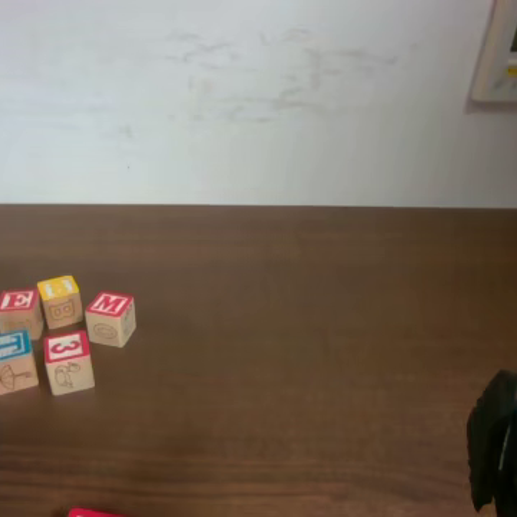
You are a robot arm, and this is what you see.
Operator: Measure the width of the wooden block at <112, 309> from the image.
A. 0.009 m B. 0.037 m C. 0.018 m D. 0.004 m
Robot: B. 0.037 m
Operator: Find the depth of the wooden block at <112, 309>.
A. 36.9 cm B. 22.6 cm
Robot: A. 36.9 cm
